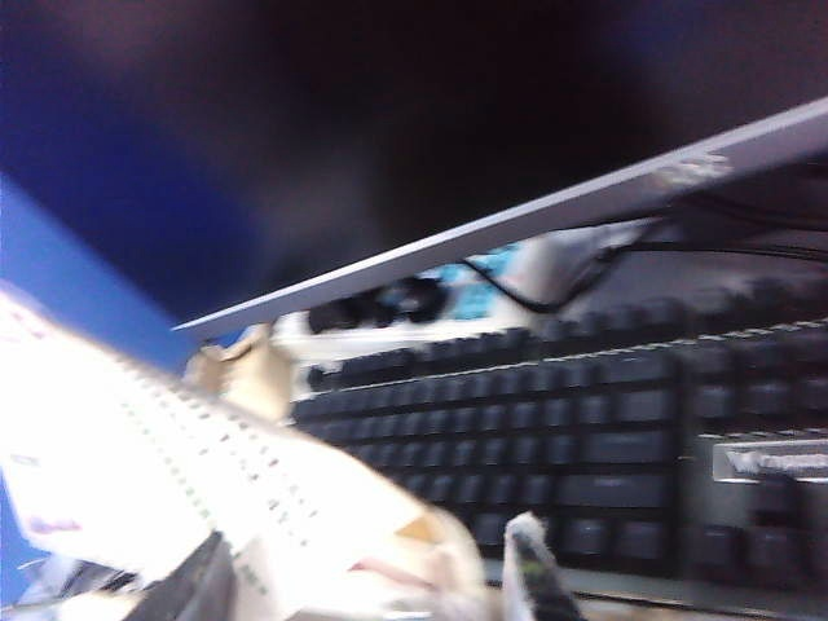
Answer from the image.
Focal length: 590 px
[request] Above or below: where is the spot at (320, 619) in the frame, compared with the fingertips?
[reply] The spot at (320, 619) appears below the fingertips in the frame.
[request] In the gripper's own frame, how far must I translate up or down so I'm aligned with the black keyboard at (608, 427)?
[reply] Move 4.0 inches down.
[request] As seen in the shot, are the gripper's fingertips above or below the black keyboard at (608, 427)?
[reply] In the shot, the gripper's fingertips are below the black keyboard at (608, 427).
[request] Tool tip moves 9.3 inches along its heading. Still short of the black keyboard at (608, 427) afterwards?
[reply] No.
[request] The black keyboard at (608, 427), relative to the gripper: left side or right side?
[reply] My answer: right.
